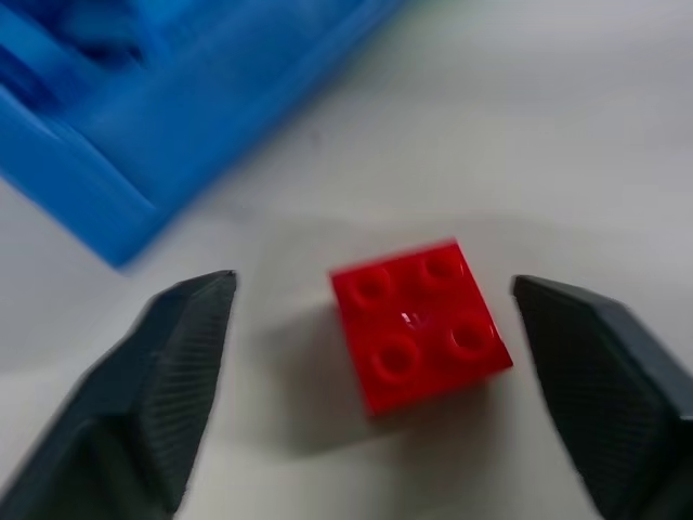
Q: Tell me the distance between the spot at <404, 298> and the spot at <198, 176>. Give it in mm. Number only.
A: 67
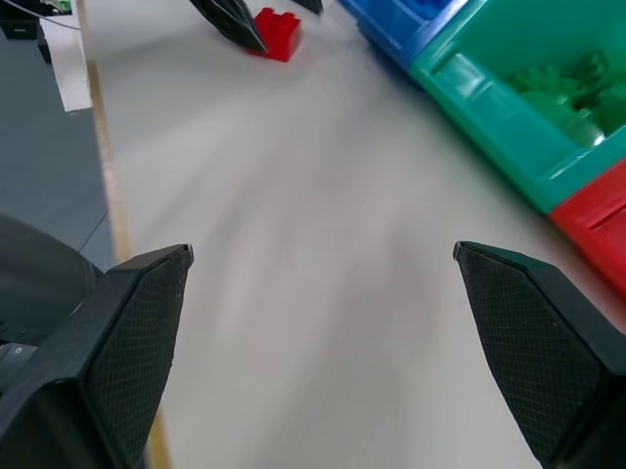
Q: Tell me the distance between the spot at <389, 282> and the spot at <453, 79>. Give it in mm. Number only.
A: 130
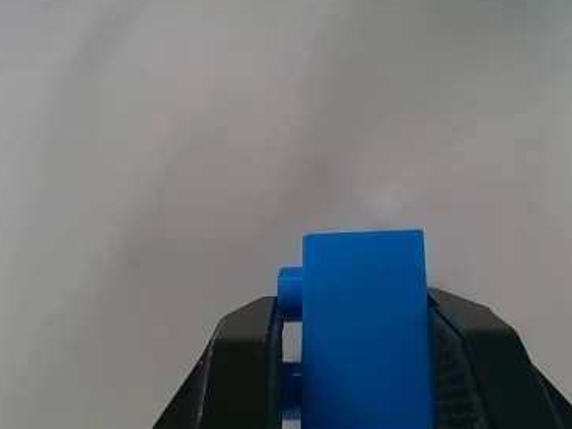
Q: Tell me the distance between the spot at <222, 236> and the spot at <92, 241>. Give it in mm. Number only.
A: 28
